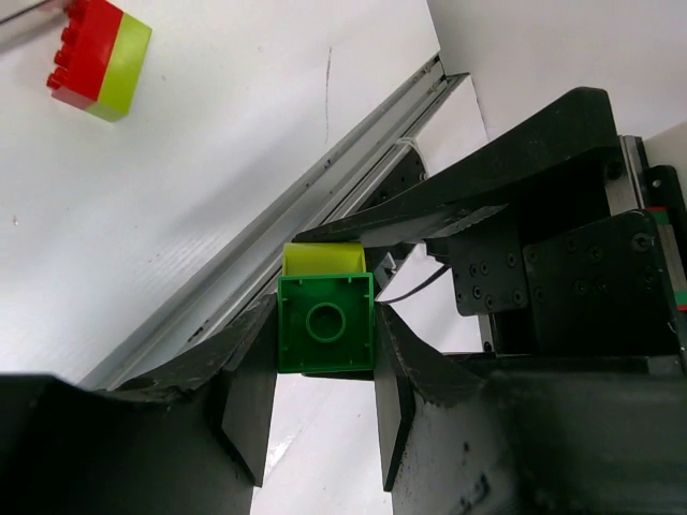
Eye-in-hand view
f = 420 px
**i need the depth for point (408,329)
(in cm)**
Roughly 11 cm

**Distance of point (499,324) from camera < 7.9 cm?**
No

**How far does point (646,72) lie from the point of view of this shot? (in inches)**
Roughly 20 in

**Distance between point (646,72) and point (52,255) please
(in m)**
Roughly 0.66 m

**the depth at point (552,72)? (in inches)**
Roughly 23 in

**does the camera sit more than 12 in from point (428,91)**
Yes

